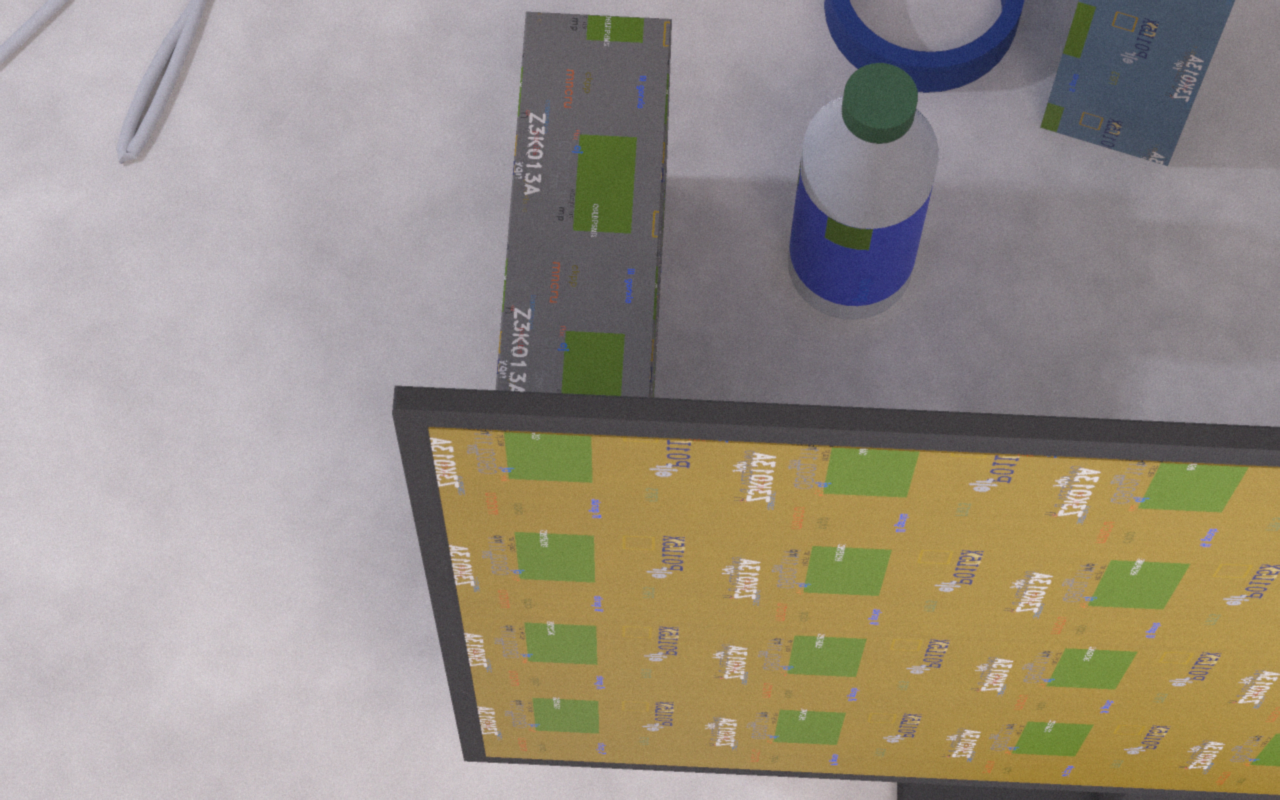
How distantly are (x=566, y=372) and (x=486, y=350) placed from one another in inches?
6.61

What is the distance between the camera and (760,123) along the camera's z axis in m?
1.263

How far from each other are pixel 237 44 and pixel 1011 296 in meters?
0.381

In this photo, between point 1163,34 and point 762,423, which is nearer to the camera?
point 762,423

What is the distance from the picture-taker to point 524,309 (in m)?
1.065

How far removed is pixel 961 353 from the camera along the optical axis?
1.219 meters

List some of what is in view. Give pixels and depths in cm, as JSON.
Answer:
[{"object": "bottle", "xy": [862, 195], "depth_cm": 111.8}]

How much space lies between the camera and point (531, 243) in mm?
1076

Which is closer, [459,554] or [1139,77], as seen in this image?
[459,554]

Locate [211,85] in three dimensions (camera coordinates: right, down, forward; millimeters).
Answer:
(-200, -147, 1268)

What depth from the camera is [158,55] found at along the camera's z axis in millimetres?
1267

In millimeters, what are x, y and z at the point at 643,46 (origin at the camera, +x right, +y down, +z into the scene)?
(1, -145, 1111)

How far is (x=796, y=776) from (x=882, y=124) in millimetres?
263

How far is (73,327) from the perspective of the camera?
4.005 ft

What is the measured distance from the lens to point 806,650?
873mm

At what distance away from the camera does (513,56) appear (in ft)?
4.184

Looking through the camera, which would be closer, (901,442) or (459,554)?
(901,442)

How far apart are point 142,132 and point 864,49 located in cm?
33.6
